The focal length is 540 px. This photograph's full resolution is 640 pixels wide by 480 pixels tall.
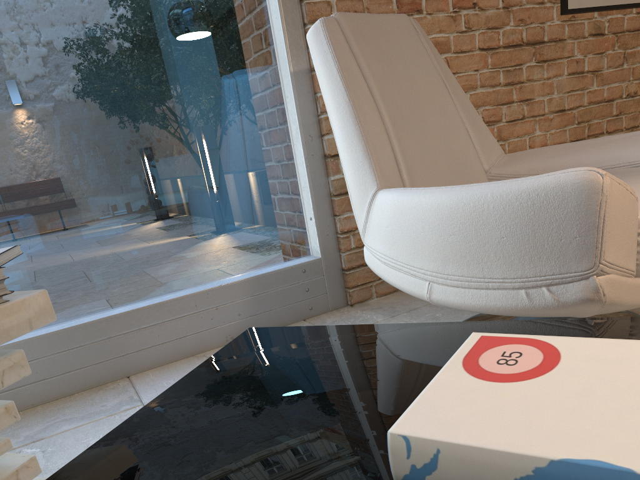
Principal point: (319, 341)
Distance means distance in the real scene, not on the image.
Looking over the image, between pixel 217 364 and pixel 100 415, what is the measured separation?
0.91m

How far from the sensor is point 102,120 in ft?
5.73

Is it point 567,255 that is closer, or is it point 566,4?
point 567,255

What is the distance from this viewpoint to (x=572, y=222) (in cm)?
96

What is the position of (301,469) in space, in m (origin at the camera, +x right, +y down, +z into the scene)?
(-0.02, 0.13, 0.57)

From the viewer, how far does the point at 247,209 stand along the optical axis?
80.0 inches

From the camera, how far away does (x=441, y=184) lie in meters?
1.68

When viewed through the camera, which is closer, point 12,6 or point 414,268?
point 414,268

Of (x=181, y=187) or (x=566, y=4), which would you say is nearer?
(x=181, y=187)

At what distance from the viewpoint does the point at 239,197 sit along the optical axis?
201 centimetres

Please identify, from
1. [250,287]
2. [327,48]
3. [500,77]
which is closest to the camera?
[327,48]

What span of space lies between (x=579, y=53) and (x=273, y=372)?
8.15ft

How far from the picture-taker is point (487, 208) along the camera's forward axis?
1.07 meters

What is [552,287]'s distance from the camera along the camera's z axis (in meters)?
1.02

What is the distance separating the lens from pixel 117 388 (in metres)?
1.83

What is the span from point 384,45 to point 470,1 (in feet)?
2.58

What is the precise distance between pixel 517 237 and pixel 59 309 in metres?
1.47

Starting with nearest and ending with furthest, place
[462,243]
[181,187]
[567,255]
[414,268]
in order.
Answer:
[567,255] → [462,243] → [414,268] → [181,187]

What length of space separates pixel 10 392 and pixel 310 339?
1286mm

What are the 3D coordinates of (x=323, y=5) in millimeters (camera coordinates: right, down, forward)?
(12, -1164, 1889)

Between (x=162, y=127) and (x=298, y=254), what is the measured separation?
671mm

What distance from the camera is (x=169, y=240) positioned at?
1.93 m

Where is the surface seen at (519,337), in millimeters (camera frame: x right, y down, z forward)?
(237, -5, 649)
